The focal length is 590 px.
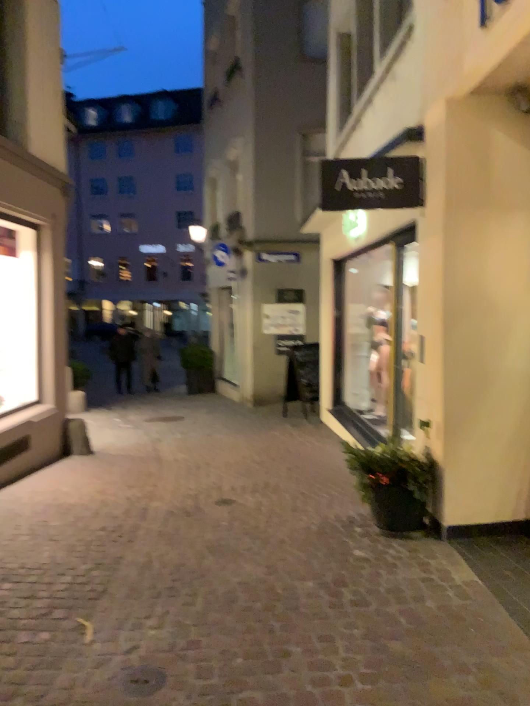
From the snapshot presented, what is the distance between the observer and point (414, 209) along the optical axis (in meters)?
4.49

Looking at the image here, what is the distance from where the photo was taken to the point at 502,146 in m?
3.79

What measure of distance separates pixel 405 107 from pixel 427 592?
3372 millimetres

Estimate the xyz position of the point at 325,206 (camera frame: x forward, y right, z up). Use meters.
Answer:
(4.48, 0.47, 1.05)

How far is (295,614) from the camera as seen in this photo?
113 inches

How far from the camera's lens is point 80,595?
314cm

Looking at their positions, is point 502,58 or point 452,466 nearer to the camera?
point 502,58

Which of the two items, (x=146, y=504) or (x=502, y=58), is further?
(x=146, y=504)

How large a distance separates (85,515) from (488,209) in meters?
3.63

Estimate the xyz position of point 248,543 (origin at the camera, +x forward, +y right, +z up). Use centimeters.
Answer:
(389, -10, -131)

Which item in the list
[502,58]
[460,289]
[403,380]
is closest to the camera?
[502,58]

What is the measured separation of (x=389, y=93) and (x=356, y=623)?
390 cm

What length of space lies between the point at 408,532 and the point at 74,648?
229 centimetres

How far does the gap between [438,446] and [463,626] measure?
1.36 meters

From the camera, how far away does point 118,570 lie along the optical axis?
11.4 feet

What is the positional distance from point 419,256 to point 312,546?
2.10 metres

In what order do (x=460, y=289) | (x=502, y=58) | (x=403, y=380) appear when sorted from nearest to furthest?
1. (x=502, y=58)
2. (x=460, y=289)
3. (x=403, y=380)

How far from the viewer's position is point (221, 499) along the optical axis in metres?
4.92

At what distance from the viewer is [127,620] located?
9.37ft

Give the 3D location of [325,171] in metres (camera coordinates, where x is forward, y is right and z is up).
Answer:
(4.34, 0.46, 1.29)

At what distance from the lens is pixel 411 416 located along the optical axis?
4559 mm

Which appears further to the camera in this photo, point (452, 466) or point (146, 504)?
point (146, 504)

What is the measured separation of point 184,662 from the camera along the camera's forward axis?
2.47 m
